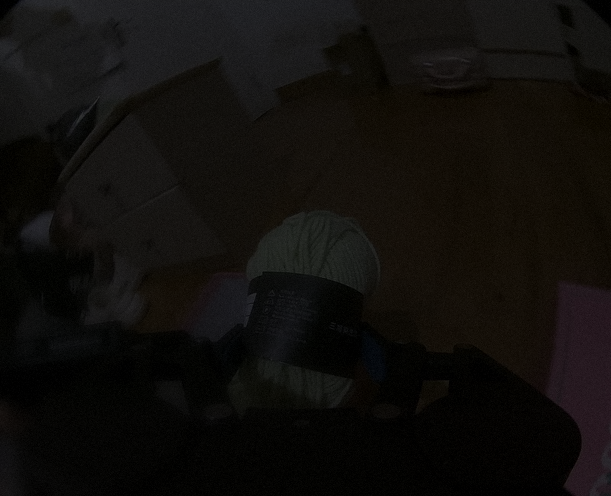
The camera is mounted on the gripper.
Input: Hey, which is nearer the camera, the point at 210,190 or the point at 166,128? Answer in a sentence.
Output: Checking the point at 210,190 against the point at 166,128, the one with less depth is the point at 166,128.
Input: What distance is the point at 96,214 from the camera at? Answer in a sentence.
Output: The distance from the camera to the point at 96,214 is 49.4 cm.
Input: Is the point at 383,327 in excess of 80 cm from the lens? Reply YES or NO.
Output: NO.
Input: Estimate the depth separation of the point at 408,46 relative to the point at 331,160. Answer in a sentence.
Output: Along the optical axis, the point at 408,46 lies beyond the point at 331,160 by 14.8 cm.
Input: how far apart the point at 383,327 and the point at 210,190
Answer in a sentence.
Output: Taking depth into account, the point at 383,327 and the point at 210,190 are 35.3 cm apart.
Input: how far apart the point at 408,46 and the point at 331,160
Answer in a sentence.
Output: The straight-line distance between the point at 408,46 and the point at 331,160 is 72.8 cm.
